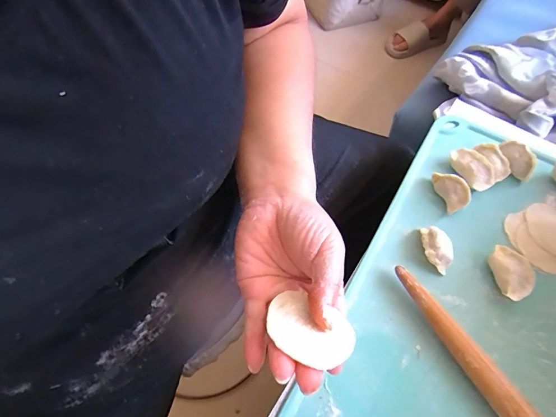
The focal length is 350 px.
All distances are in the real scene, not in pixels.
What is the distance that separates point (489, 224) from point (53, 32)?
0.420 metres

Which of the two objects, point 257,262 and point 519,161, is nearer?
point 257,262

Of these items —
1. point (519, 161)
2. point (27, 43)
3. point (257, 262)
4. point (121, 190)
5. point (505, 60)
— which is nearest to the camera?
point (27, 43)

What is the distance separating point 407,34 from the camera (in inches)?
54.86

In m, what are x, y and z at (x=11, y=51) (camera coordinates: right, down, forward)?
(-0.111, -0.065, 0.148)

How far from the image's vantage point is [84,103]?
165 millimetres

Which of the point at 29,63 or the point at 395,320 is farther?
the point at 395,320

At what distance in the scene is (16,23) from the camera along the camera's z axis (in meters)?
0.147

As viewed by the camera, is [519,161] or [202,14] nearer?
[202,14]

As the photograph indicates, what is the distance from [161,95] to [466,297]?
33.4cm

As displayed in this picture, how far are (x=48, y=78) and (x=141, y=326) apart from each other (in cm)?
19.4

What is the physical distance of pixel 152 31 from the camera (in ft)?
0.572

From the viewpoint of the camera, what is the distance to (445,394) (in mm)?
309

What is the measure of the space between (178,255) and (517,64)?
2.184ft

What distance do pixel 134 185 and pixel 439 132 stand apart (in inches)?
15.47

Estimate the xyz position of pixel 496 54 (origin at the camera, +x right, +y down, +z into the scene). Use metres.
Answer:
(0.414, -0.292, 0.670)

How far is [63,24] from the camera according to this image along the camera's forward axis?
154 mm

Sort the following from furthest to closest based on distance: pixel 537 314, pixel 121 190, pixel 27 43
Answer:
pixel 537 314, pixel 121 190, pixel 27 43

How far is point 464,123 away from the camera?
46.0 centimetres

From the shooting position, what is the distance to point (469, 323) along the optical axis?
33.9 centimetres

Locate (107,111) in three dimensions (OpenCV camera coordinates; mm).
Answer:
(-82, -47, 171)

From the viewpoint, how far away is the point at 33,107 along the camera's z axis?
15.6cm

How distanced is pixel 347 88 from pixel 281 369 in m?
1.717
